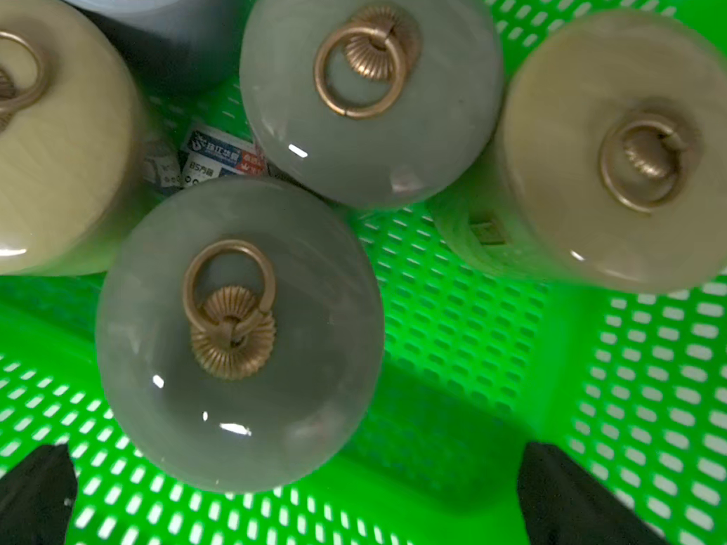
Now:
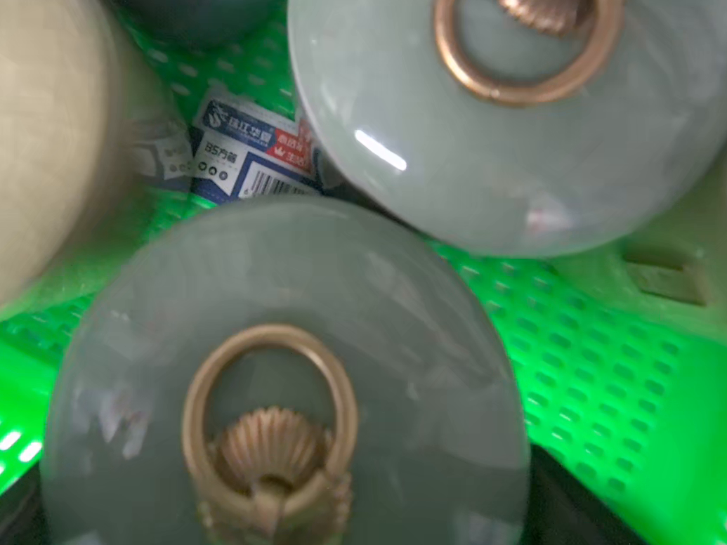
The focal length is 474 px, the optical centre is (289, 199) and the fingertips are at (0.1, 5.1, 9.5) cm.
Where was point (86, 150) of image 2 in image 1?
[122, 151]
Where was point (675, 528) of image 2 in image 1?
[543, 434]
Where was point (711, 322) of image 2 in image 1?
[518, 256]
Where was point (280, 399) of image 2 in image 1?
[235, 280]
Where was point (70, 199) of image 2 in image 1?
[113, 178]
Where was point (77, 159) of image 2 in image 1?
[117, 156]
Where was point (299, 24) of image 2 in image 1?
[246, 79]
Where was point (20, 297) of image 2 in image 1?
[81, 240]
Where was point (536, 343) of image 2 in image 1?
[438, 303]
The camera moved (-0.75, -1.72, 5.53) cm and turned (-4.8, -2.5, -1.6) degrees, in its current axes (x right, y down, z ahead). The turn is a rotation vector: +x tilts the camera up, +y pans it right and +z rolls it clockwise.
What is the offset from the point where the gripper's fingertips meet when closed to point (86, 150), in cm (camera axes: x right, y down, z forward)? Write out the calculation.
In image 1: (122, 151)
Lens distortion: small
With the camera's turn undone = (122, 151) rotated by (4.8, 2.5, 1.6) degrees = (145, 107)
Shift in x = 145 − 86 = 59 px
Pixels from centre = 145 − 289 = -144 px
Depth = (focal length × move right − pixels from centre × move ahead) / shift = (474 × (-0.75) − (-144) × 5.53) / 59 = (-355.5 − (-796.32)) / 59 = 440.82 / 59 = 7.5 cm
Right of the camera = (x − centre x) × depth / focal length = (86 − 289) × 7.5 / 474 = -3.2 cm
Down from the camera = (y − centre y) × depth / focal length = (150 − 199) × 7.5 / 474 = -0.8 cm
Offset = (right, down, depth) − fingertips = (-3.2, -0.8, 7.5) − (0.1, 5.1, 9.5) = (-3.3, -5.9, -2.0) cm
Is that point where the fingertips would close? no
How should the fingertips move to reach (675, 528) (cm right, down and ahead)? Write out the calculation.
In image 1: (543, 434)
Lens distortion: small
With the camera's turn undone = (543, 434) rotated by (4.8, 2.5, 1.6) degrees = (554, 398)
Shift in y = 398 − 528 = -130 px
Pixels from centre = 398 − 199 = 199 px
Depth = (focal length × move down − pixels from centre × move ahead) / shift = (474 × (-1.72) − 199 × 5.53) / (-130) = (-815.28 − 1100.47) / (-130) = -1915.75 / (-130) = 14.7 cm
Right of the camera ≈ 12.0 cm
Down from the camera ≈ 9.5 cm
Offset = (right, down, depth) − fingertips = (12.0, 9.5, 14.7) − (0.1, 5.1, 9.5) = (11.9, 4.4, 5.2) cm
Is that point where the fingertips would close? no
